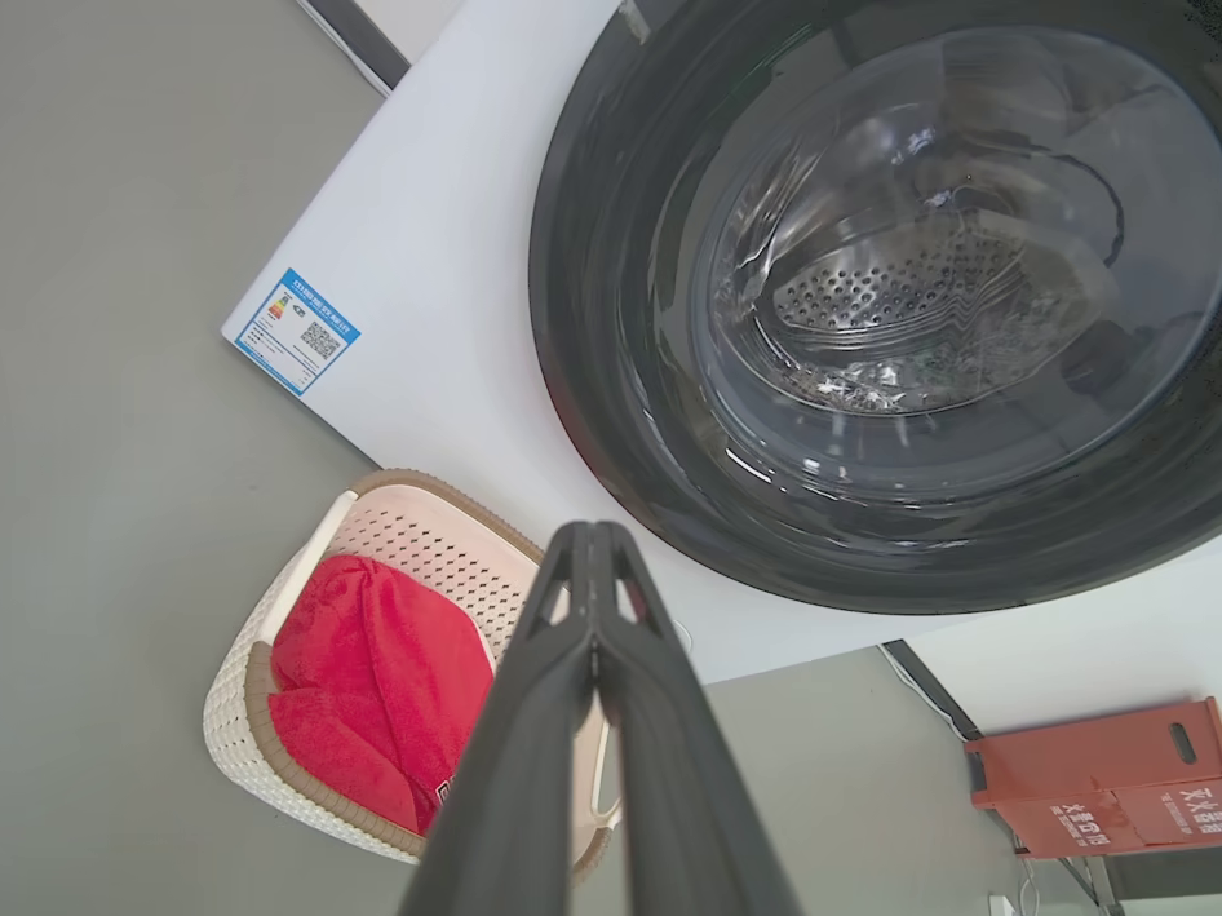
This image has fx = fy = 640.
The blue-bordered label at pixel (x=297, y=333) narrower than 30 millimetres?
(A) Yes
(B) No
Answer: B
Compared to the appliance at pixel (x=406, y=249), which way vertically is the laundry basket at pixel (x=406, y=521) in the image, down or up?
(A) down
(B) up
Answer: A
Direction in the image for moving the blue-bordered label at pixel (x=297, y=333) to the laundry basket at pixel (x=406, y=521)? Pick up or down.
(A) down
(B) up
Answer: A
